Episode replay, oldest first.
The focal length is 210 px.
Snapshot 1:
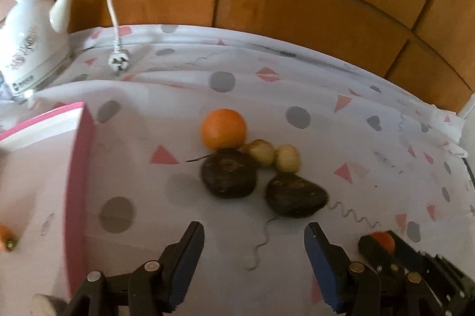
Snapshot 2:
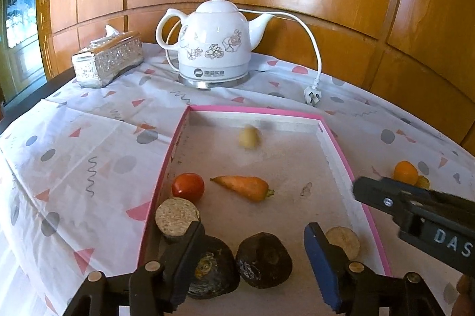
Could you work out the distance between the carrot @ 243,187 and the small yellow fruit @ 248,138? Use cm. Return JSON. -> {"estimate_cm": 8.1}
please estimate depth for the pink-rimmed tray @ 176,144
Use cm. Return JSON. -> {"estimate_cm": 20.8}
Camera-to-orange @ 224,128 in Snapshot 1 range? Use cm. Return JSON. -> {"estimate_cm": 16.3}
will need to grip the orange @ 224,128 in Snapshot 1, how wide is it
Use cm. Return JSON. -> {"estimate_cm": 3.9}
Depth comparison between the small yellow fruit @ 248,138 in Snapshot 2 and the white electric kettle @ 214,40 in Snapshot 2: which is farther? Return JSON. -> {"estimate": "white electric kettle"}
